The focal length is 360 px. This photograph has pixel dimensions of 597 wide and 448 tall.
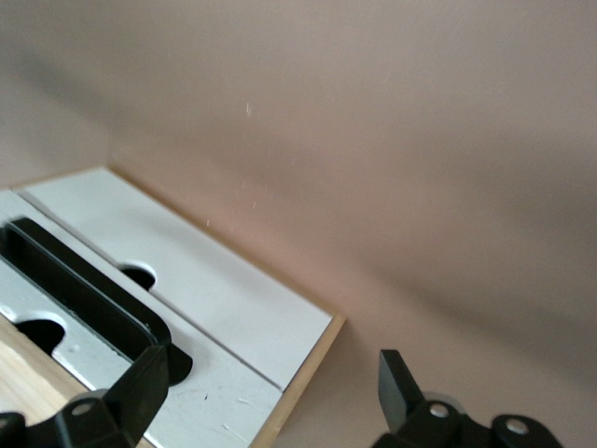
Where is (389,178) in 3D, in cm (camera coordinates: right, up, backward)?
(7.0, 3.7, -28.5)

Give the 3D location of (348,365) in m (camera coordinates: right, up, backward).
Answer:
(0.050, -0.147, -0.379)

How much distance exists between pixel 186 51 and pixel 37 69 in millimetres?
231

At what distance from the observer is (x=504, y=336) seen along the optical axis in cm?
29.2

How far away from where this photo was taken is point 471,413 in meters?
0.334

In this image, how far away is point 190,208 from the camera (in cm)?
39.3

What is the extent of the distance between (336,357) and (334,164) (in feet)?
0.682

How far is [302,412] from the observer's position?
0.443 meters

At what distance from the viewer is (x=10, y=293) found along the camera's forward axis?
0.840 feet

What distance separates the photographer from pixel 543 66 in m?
0.217

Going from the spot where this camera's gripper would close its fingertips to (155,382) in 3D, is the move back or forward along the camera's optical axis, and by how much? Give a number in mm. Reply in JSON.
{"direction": "back", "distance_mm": 26}

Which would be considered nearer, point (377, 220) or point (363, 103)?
point (363, 103)

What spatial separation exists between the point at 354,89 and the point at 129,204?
249 mm

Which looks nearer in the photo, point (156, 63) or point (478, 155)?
point (478, 155)

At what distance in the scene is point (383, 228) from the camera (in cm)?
30.3

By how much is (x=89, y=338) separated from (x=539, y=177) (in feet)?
1.071

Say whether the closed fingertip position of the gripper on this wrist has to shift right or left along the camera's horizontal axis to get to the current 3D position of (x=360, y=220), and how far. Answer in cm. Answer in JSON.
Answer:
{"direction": "right", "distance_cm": 6.2}

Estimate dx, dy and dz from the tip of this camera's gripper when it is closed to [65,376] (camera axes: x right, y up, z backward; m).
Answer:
(-0.137, -0.035, -0.060)

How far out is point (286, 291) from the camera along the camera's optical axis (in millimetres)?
343

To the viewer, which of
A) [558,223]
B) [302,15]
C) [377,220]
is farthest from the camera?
[377,220]

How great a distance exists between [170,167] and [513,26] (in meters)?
0.322

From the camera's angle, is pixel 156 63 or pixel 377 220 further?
pixel 156 63

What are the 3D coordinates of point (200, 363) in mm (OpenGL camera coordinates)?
(-71, -97, -254)

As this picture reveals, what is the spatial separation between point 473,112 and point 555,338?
0.184m

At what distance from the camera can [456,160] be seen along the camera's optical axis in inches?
10.17

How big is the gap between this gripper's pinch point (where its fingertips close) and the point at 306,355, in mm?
138

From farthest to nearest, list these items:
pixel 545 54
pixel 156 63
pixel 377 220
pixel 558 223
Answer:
1. pixel 156 63
2. pixel 377 220
3. pixel 558 223
4. pixel 545 54
